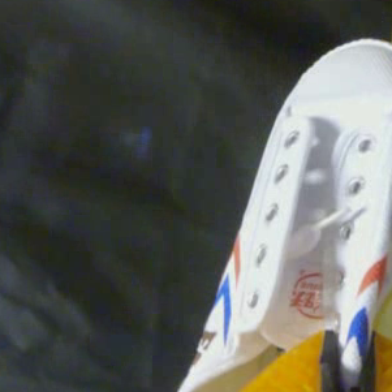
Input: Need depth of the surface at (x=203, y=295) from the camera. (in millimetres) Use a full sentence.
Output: The z-distance from the camera to the surface at (x=203, y=295) is 616 mm.
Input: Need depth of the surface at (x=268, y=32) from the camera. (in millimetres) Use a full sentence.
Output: Measured from the camera, the surface at (x=268, y=32) is 607 mm away.
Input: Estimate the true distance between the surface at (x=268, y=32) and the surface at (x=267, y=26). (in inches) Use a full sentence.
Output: Measured point to point, the surface at (x=268, y=32) and the surface at (x=267, y=26) are 0.4 in apart.
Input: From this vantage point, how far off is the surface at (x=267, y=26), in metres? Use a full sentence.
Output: The z-distance from the camera to the surface at (x=267, y=26) is 0.606 m.
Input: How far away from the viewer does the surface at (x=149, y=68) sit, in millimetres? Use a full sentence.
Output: The range from the camera to the surface at (x=149, y=68) is 589 mm.
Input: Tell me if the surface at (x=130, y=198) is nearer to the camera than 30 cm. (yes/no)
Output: No.
